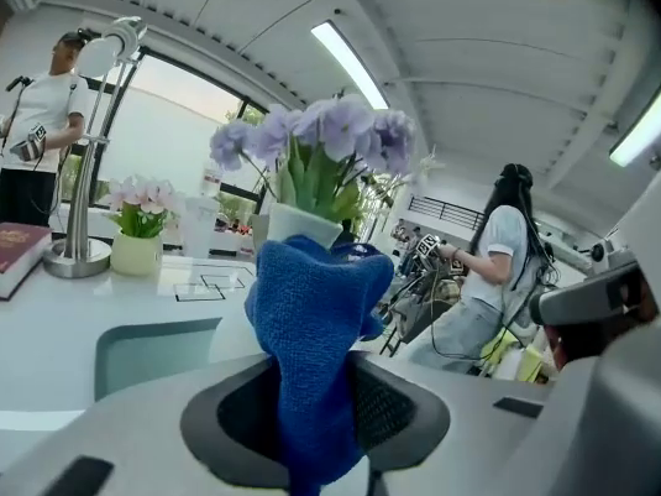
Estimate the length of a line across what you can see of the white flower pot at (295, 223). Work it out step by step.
Real size ≈ 5.2 cm
Edge pixels: (269, 220), (341, 232)
Size in the image = sqrt((341 - 269)^2 + (232 - 220)^2) = 73 px
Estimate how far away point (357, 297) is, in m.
0.080
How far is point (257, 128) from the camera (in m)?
0.121
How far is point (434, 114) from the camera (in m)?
1.811
